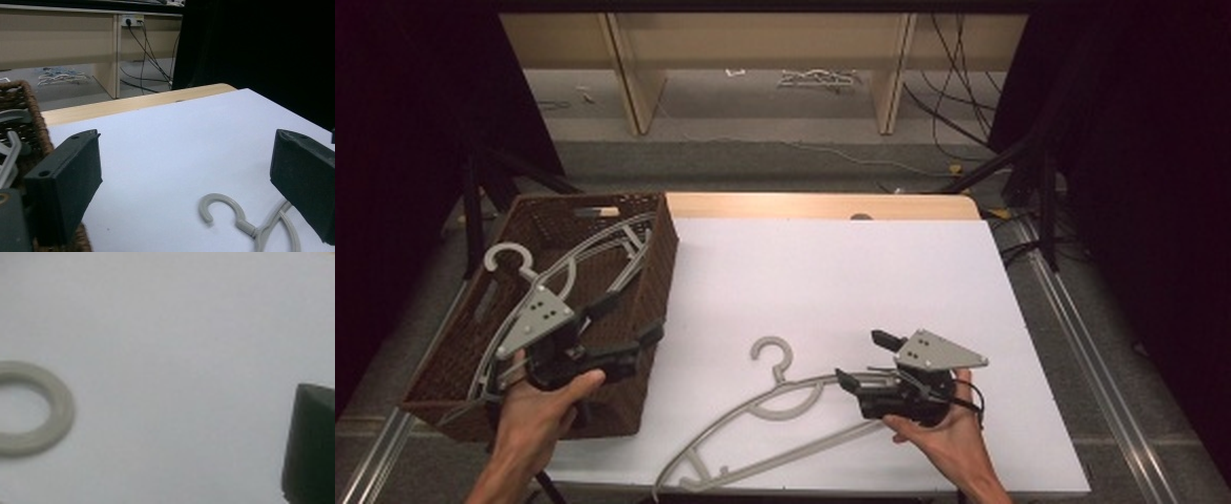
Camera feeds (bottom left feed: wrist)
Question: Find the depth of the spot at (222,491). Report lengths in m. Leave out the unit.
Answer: 0.245

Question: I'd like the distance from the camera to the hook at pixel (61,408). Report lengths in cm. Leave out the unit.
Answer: 26.3

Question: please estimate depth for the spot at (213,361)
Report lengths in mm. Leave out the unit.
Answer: 318

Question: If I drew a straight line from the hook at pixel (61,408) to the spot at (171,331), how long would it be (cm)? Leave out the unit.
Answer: 10.5

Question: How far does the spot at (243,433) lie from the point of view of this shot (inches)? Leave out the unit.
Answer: 10.9

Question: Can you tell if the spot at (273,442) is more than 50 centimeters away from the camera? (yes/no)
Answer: no

